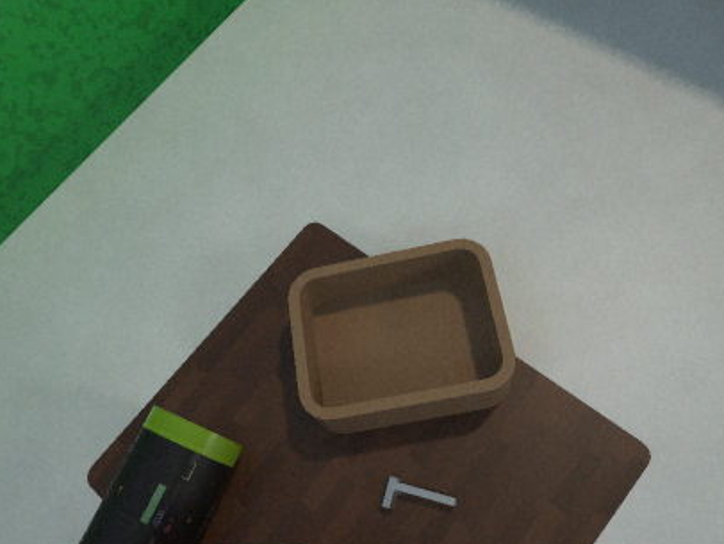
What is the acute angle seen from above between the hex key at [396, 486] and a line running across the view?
16°
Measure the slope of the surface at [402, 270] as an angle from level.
89°
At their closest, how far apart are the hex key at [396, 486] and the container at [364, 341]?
3.4 centimetres
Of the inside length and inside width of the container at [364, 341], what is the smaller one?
9.2 centimetres
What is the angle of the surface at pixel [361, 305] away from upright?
89°
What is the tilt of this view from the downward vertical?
27°
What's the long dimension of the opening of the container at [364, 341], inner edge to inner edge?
12.4 centimetres
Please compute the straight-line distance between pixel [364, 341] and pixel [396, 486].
10.5 centimetres
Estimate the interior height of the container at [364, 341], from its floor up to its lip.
4.1 centimetres
